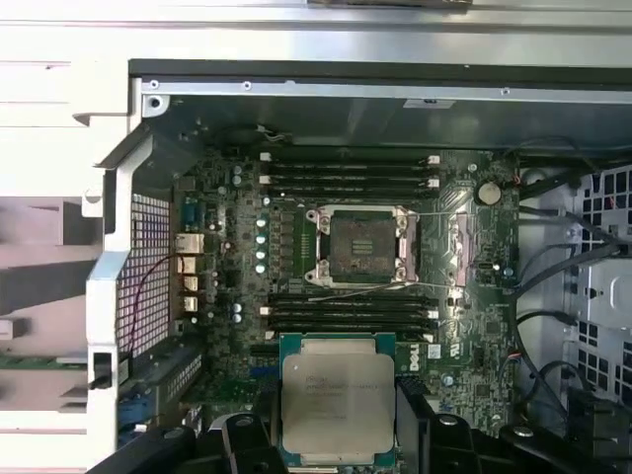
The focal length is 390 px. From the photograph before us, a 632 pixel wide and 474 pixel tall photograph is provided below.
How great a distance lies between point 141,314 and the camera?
272 millimetres

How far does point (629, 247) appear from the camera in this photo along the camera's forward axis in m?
0.309

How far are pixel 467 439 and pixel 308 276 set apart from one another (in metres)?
0.260

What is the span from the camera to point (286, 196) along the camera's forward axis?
358mm

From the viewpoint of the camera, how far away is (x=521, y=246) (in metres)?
0.370

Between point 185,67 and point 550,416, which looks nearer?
point 185,67

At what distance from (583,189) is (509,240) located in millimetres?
87

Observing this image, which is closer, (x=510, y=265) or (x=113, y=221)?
(x=113, y=221)

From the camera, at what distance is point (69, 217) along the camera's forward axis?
1.128 feet

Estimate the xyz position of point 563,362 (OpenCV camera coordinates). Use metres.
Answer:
(0.224, 0.108, 0.348)

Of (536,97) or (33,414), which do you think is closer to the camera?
(536,97)

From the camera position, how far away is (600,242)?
340mm

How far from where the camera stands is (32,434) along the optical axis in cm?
38.2

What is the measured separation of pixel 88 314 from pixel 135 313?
0.054 metres

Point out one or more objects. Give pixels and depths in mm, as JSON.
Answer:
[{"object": "cpu", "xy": [338, 402], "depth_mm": 149}, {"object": "motherboard socket", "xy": [357, 245], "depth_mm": 356}]

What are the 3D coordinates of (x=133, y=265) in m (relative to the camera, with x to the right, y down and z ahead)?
(-0.120, 0.015, 0.259)

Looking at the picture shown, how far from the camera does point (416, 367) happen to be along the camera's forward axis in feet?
1.179

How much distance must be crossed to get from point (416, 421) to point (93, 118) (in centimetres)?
21.5
